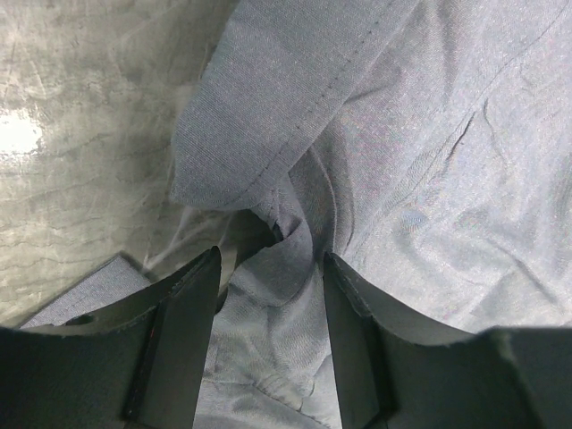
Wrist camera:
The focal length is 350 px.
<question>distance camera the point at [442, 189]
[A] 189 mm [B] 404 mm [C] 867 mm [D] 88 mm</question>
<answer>A</answer>
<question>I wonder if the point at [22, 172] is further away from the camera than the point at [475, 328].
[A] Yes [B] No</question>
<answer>B</answer>
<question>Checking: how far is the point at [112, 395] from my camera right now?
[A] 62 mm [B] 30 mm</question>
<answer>A</answer>
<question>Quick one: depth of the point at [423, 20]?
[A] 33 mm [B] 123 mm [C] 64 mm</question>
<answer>B</answer>
